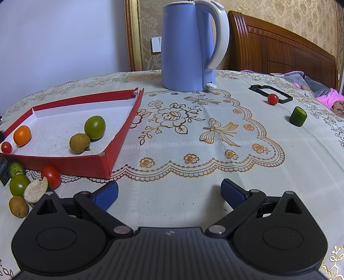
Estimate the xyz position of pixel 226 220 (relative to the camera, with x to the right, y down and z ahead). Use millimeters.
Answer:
(24, 35, 61)

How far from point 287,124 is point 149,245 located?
318 mm

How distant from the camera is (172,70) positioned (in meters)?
0.368

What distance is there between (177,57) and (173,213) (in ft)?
1.093

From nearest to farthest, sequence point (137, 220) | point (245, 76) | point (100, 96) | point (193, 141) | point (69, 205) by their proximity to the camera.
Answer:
point (69, 205) < point (137, 220) < point (193, 141) < point (100, 96) < point (245, 76)

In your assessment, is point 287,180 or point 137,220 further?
point 287,180

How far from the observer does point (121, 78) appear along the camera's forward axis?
53.4 cm

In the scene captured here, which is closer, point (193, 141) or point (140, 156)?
point (140, 156)

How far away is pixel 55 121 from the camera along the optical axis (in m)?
0.289

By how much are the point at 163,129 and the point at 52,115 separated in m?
0.294

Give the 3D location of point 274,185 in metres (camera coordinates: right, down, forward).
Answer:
(0.114, 0.050, 0.149)

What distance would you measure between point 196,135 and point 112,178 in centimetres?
12.9

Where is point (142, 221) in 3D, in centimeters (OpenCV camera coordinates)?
(-2.6, 7.1, 12.8)

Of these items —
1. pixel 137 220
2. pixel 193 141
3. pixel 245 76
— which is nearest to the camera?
pixel 137 220

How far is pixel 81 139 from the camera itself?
0.635 ft

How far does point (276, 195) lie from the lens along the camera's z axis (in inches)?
5.45

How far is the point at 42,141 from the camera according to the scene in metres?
0.231

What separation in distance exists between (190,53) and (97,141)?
27.6 cm

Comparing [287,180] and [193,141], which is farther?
[193,141]

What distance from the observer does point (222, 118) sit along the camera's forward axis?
10.54 inches

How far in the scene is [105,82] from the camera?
0.509 meters

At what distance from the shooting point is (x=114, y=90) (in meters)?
0.421

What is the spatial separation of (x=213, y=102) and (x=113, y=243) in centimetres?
31.8
